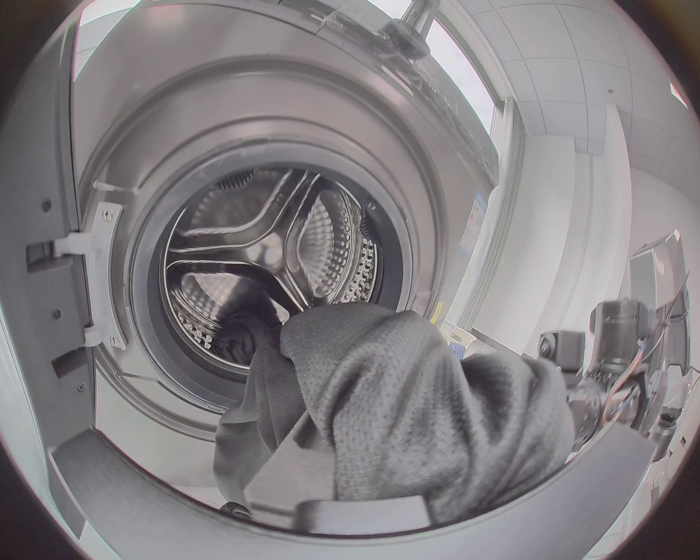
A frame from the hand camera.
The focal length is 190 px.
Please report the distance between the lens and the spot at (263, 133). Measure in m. 0.119 m.
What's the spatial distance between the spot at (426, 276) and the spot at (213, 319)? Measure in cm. 45.0 cm.
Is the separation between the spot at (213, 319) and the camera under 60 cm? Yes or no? Yes.
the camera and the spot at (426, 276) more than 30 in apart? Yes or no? No.
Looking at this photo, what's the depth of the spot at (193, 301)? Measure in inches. 13.8 in.
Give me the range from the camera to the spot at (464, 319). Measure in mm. 1665 mm.
